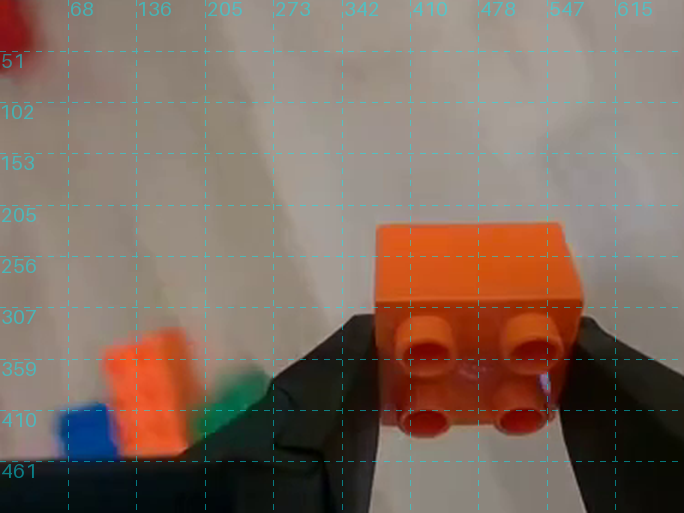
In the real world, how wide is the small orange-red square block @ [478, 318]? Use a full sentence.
The breadth of the small orange-red square block @ [478, 318] is about 3cm.

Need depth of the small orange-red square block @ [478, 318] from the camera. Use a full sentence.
The picture puts the small orange-red square block @ [478, 318] at a depth of 9cm.

